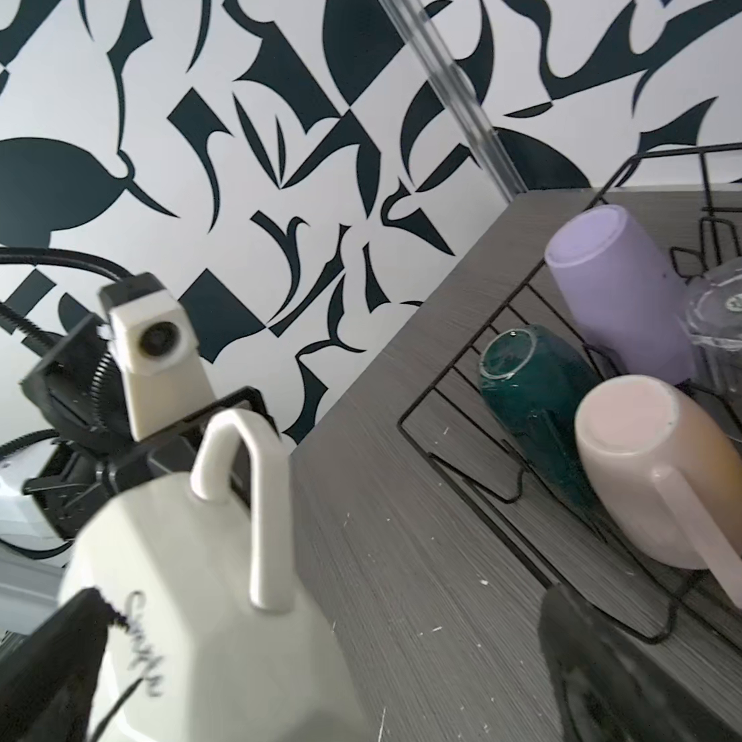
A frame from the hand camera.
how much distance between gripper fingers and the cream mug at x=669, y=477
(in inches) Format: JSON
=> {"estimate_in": 9.0}
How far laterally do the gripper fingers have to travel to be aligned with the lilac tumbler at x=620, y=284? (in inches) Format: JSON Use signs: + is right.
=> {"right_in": 8.5}
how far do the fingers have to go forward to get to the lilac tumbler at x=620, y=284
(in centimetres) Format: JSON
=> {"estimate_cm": 24.3}
